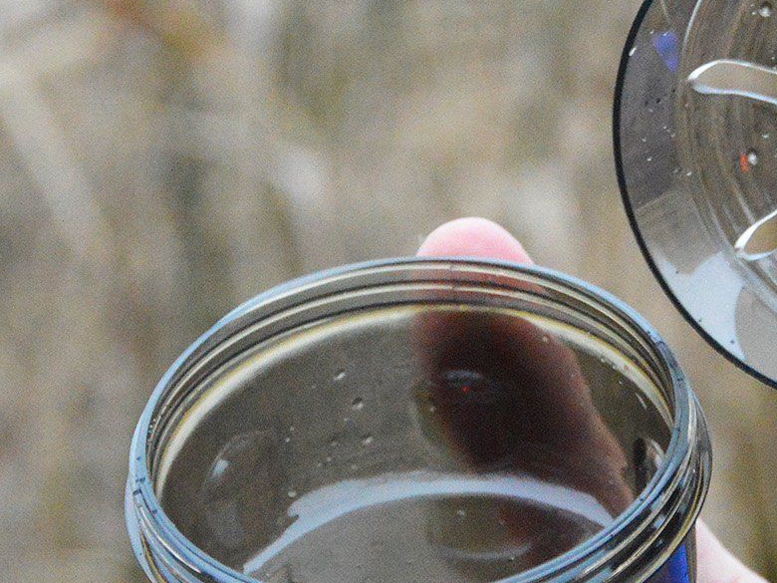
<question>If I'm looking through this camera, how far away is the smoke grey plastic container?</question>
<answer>Roughly 413 millimetres</answer>
